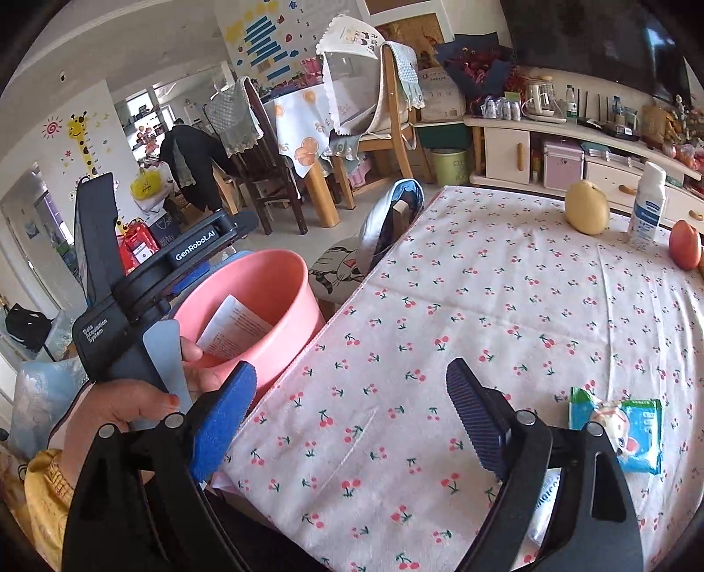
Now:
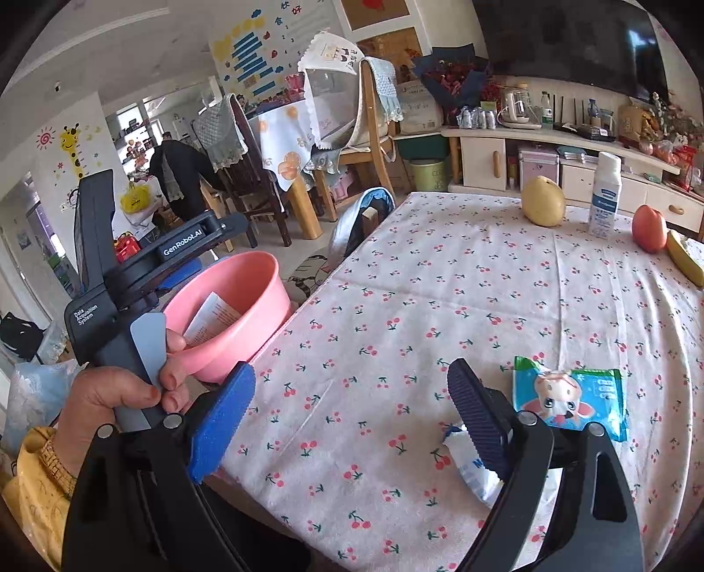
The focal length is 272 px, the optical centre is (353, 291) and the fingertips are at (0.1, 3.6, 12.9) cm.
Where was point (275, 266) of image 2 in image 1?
[304, 270]
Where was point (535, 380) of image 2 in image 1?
[591, 415]
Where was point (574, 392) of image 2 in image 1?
[624, 427]
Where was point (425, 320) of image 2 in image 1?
[476, 341]
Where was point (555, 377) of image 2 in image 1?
[608, 411]
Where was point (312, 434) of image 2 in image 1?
[354, 472]
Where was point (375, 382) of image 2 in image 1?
[425, 413]
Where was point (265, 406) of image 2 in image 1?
[298, 436]
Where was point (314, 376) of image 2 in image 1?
[354, 404]
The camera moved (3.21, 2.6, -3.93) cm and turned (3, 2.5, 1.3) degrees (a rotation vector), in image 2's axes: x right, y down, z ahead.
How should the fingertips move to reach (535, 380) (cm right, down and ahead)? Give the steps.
In image 1: (591, 415)
Lens distortion: too large to triangulate
Depth: about 16.9 cm
Right of the camera: about 14.2 cm
Down from the camera: about 7.0 cm
From the fingertips = (right, down, depth) - fingertips = (14.2, 7.0, 16.9) - (0.1, 3.6, 12.9) = (14.1, 3.4, 4.0) cm
Would the fingertips close on that exact spot? no
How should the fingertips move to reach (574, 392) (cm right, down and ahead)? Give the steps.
In image 1: (624, 427)
Lens distortion: too large to triangulate
Depth: about 14.7 cm
Right of the camera: about 17.2 cm
Down from the camera: about 7.9 cm
From the fingertips = (right, down, depth) - fingertips = (17.2, 7.9, 14.7) - (0.1, 3.6, 12.9) = (17.1, 4.3, 1.8) cm
Would the fingertips close on that exact spot? no
